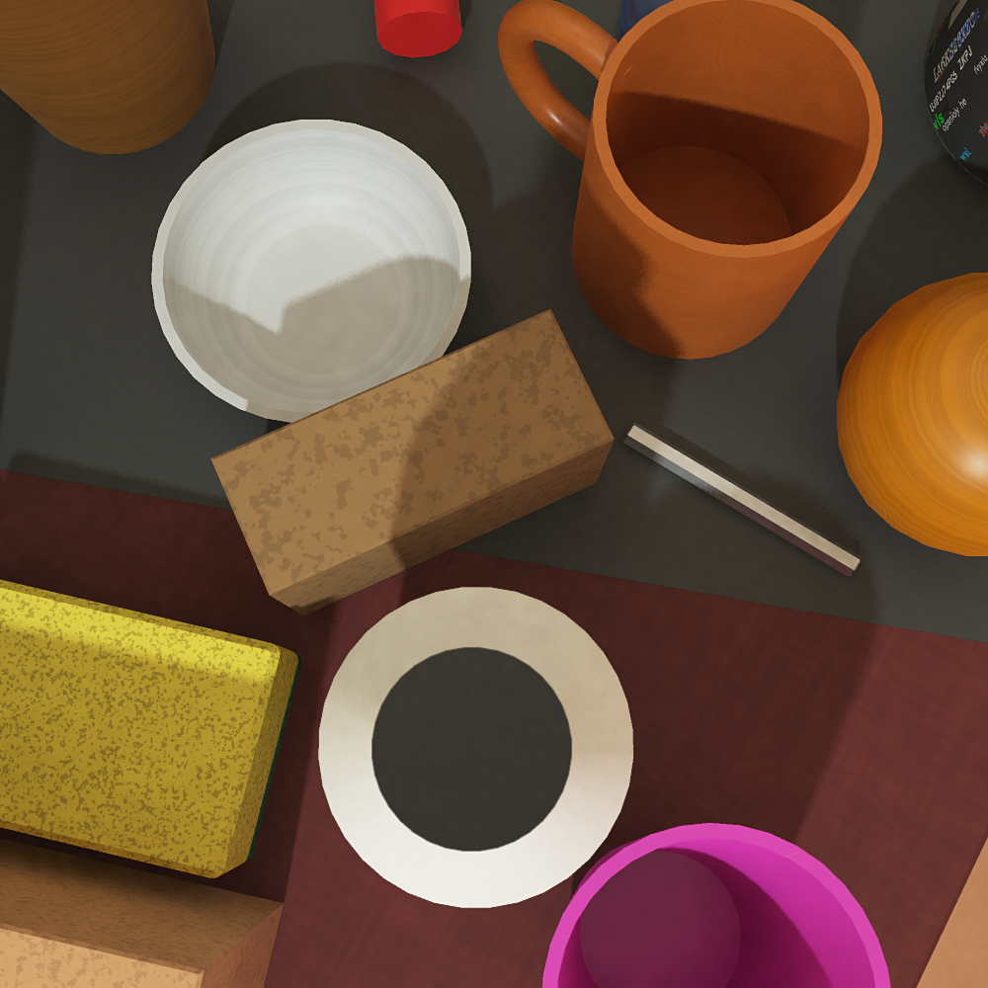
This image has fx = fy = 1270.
Which is closer: the bowl seen at x=309, y=267, the bottle seen at x=475, y=747? Format: JSON
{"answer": "bottle"}
I'm curious how wide the bottle seen at x=475, y=747 is. Use cm. Format: JSON
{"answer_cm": 5.8}
what is distance of the driver bit seen at x=742, y=500 to the camera
Use cm. Format: JSON
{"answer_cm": 35.5}
